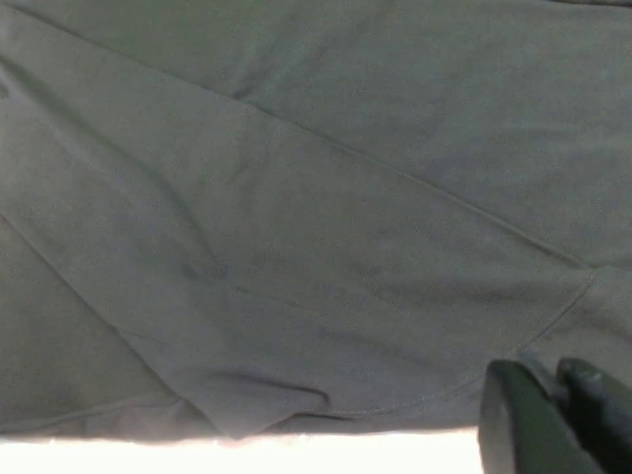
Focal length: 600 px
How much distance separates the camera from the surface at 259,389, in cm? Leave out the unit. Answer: 32
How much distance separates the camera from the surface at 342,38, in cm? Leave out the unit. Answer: 40
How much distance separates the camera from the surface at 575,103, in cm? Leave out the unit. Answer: 36
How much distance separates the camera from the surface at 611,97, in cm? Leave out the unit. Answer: 36
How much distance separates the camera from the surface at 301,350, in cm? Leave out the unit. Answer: 33
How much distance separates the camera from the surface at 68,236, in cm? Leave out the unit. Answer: 38
